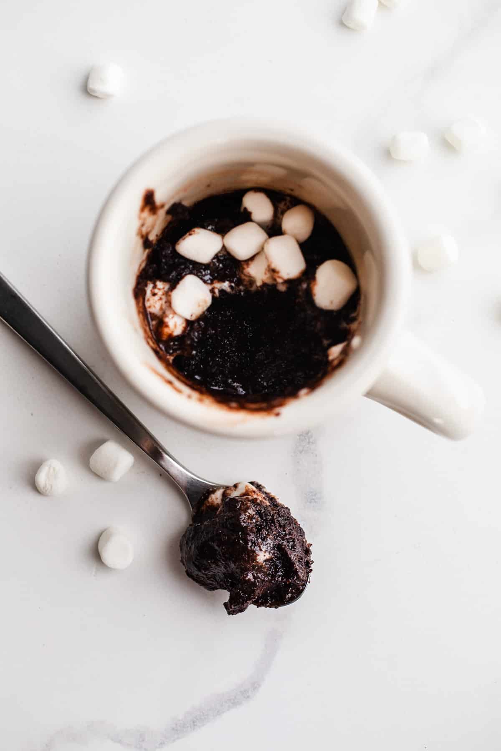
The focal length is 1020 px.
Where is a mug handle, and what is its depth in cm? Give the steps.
Position in the image: (429, 390)
Endpoints: (388, 364), (477, 422)
Span in pixels = sqrt((477 - 388)**2 + (422 - 364)**2) = 106 px
Real span ~ 2.8 cm
Distance = focal length * real span / span in pixels = 1020 * 2.8 / 106 = 26.9 cm
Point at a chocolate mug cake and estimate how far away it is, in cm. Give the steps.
Position in the image: (249, 296)
Endpoints: (145, 240), (346, 354)
Span in pixels = sqrt((346 - 145)**2 + (354 - 240)**2) = 231 px
Real span ~ 6.6 cm
Distance = focal length * real span / span in pixels = 1020 * 6.6 / 231 = 29.1 cm
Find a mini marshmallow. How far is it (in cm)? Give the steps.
Position in the image: (333, 285)
Endpoints: (325, 309), (341, 260)
Span in pixels = sqrt((341 - 325)**2 + (309 - 260)**2) = 52 px
Real span ~ 1.5 cm
Distance = focal length * real span / span in pixels = 1020 * 1.5 / 52 = 29.4 cm
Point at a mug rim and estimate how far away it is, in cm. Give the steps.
Position in the image: (358, 359)
Endpoints: (137, 161), (360, 395)
Span in pixels = sqrt((360 - 137)**2 + (395 - 161)**2) = 323 px
Real span ~ 8.5 cm
Distance = focal length * real span / span in pixels = 1020 * 8.5 / 323 = 26.8 cm
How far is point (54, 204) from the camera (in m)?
0.324
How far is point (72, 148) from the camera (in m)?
0.324
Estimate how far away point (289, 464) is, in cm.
33.0
